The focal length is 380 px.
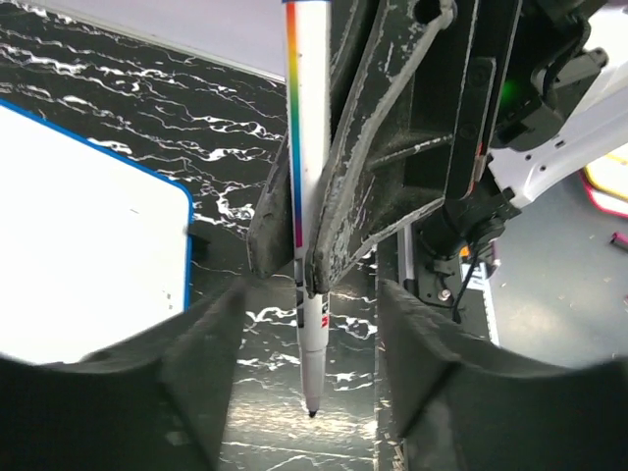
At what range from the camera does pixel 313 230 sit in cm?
9.1

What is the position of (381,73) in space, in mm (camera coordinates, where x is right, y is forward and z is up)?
(18, 102, 45)

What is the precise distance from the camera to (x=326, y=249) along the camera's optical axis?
0.296 feet

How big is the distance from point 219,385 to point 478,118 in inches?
4.78

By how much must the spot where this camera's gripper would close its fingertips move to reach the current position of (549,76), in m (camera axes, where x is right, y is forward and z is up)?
(0.131, 0.058, 0.109)

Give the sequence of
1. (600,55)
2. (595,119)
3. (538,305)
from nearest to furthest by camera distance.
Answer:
(600,55) → (595,119) → (538,305)

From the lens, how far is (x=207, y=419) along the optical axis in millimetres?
100

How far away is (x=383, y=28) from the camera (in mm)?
106

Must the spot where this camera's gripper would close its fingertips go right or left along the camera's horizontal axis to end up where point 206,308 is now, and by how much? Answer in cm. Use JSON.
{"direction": "left", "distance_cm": 2.9}

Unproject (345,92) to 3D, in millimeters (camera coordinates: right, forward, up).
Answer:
(9, 118, 45)

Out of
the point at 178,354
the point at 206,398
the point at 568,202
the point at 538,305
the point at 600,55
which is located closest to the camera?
the point at 178,354

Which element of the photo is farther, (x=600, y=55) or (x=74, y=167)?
(x=74, y=167)

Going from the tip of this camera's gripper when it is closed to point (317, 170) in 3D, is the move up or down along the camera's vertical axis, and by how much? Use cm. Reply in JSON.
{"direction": "up", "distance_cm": 3.6}

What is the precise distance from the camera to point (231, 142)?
20.72 inches

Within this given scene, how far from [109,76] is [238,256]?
1.043ft

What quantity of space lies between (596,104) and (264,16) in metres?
0.471

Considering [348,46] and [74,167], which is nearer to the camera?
[348,46]

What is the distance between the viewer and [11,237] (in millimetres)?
267

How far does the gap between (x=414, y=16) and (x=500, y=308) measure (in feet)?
1.669

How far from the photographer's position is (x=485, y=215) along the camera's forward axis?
41.8cm

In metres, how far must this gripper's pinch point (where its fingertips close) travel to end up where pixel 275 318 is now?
0.290

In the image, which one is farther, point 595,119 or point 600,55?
point 595,119

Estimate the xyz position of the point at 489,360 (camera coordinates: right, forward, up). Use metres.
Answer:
(0.037, 0.081, -0.026)

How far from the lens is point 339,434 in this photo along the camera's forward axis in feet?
1.277

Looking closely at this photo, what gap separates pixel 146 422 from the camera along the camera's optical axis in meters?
0.063

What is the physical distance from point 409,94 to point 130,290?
0.309 m

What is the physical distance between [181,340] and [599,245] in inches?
30.71
